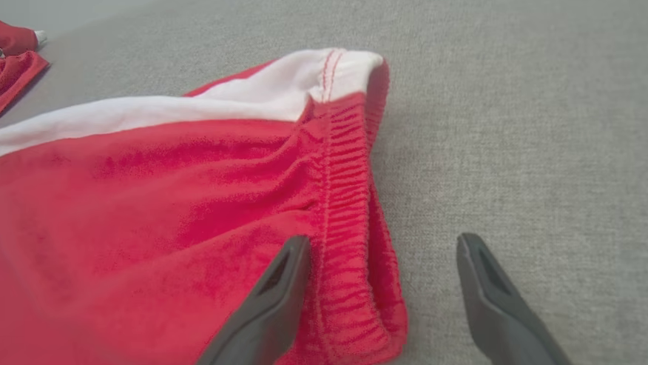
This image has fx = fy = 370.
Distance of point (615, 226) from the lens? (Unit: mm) It's 97 millimetres away.
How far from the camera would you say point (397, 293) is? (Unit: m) 0.110 metres from the camera.
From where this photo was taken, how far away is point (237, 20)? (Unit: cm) The depth is 26.4 centimetres.
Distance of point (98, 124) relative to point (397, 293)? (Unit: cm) It's about 16.6 centimetres.
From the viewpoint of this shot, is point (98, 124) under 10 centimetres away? No
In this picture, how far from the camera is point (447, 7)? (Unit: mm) It's roughly 182 millimetres from the lens.
